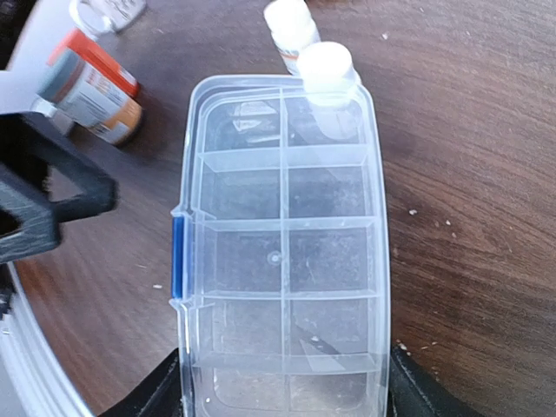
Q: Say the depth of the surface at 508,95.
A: Close to 155mm.
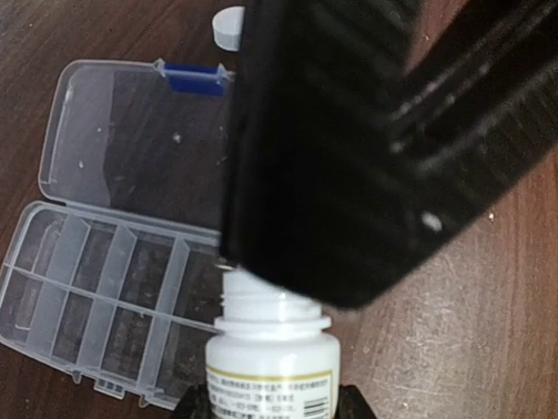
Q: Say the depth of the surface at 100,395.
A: Close to 128mm.
